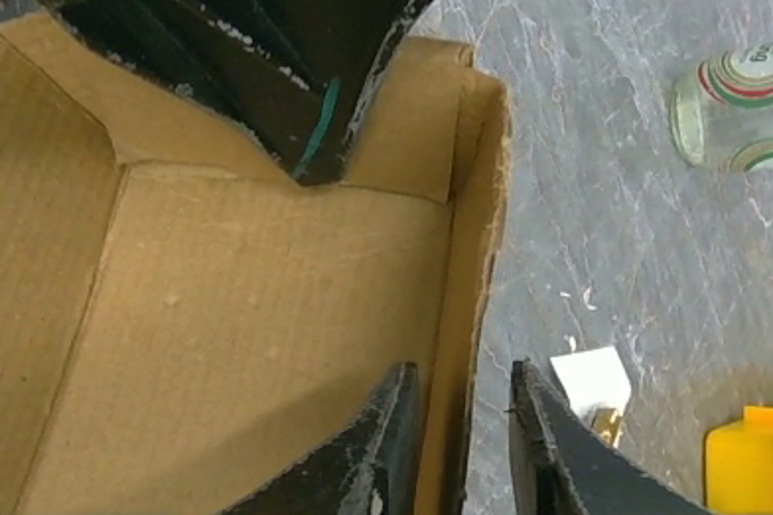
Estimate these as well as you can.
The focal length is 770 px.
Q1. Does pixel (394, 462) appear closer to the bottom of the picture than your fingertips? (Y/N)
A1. Y

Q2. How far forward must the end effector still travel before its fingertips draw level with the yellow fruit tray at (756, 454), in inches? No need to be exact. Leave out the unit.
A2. 5

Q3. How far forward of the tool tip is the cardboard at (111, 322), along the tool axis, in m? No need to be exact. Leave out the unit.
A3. 0.03

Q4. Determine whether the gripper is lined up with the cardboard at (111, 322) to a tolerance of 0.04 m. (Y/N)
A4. N

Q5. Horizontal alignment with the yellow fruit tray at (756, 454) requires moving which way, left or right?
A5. right

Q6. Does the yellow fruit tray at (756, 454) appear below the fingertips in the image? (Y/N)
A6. Y

